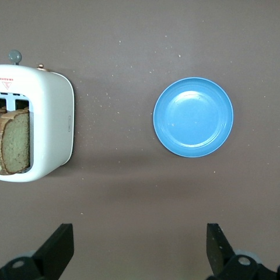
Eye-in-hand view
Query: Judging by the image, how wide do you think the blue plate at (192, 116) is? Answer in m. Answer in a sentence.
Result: Width-wise, the blue plate at (192, 116) comes in at 0.200 m.
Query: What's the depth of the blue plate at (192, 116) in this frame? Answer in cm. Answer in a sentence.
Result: The estimated depth of the blue plate at (192, 116) from the camera is 57.2 cm.
